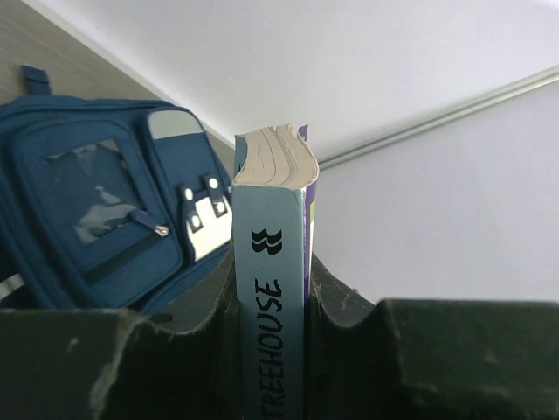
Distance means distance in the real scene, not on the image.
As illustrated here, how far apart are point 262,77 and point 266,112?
0.354ft

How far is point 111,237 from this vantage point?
0.303m

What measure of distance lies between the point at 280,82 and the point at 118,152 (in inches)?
16.00

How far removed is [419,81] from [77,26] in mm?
645

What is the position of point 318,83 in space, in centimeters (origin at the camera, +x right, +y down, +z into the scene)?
(7.6, -25.6, 68.3)

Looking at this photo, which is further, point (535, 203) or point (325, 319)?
point (535, 203)

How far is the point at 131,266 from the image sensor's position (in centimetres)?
31.1

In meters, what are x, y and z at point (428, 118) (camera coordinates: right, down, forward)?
(0.388, -0.245, 0.895)

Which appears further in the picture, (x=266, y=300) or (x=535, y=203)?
(x=535, y=203)

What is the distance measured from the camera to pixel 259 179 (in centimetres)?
8.8

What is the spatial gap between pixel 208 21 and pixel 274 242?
1.680 ft

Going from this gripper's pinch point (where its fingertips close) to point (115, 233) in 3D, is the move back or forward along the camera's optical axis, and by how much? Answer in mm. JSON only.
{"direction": "forward", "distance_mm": 159}

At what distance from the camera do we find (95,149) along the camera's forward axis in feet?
1.029

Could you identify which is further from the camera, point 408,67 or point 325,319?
point 408,67

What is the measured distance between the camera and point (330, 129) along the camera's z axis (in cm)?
85.8

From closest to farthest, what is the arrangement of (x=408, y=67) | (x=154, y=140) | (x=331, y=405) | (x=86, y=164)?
(x=331, y=405), (x=86, y=164), (x=154, y=140), (x=408, y=67)

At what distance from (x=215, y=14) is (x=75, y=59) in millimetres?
199

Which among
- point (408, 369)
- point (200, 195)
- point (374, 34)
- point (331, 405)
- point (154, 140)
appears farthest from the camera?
point (374, 34)

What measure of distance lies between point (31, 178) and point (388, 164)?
32.93 inches

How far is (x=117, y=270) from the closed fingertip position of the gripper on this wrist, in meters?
0.206

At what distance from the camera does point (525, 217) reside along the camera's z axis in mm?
772

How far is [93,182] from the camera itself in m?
0.304

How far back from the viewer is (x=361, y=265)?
906 mm

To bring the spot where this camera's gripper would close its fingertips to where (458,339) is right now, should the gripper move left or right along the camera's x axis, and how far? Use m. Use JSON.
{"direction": "right", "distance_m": 0.021}

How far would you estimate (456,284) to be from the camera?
0.804m

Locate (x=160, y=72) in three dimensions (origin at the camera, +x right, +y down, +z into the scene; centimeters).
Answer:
(-20.1, -23.3, 56.9)

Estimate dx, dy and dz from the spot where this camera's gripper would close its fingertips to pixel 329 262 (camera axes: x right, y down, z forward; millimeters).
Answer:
(138, 121, 792)
